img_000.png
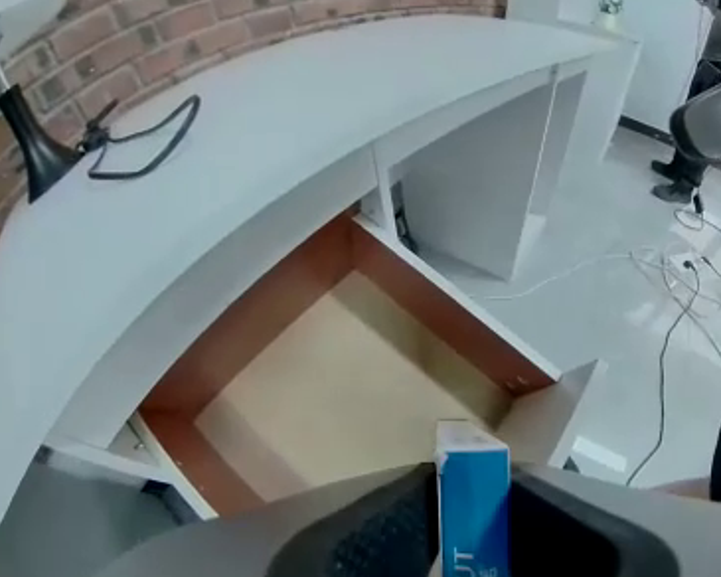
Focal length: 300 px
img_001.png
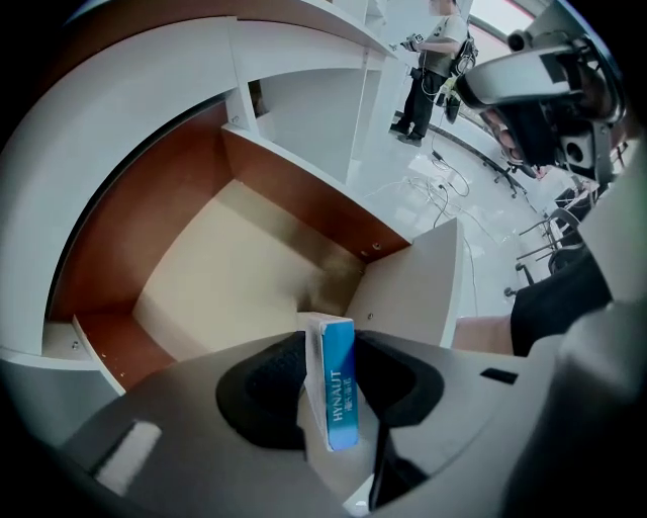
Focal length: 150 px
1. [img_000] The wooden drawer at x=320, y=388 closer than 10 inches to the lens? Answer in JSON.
{"estimate": false}
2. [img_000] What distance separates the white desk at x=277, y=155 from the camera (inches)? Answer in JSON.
{"estimate_in": 6.2}
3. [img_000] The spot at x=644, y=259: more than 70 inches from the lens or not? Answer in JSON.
{"estimate": false}
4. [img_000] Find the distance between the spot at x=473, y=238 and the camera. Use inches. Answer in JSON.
{"estimate_in": 37.0}
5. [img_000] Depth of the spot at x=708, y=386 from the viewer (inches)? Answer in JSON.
{"estimate_in": 20.4}
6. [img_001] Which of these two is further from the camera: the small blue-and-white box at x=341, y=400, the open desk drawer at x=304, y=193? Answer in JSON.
{"estimate": "open desk drawer"}
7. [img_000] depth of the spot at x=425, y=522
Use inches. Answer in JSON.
{"estimate_in": 3.3}
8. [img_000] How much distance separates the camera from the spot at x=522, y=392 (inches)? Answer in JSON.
{"estimate_in": 11.3}
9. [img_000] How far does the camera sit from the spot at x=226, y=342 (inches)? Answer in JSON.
{"estimate_in": 12.3}
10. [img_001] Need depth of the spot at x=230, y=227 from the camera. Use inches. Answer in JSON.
{"estimate_in": 8.0}
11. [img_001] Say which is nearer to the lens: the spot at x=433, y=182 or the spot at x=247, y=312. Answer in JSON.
{"estimate": "spot at x=247, y=312"}
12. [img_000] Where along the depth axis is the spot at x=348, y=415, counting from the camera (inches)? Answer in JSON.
{"estimate_in": 12.7}
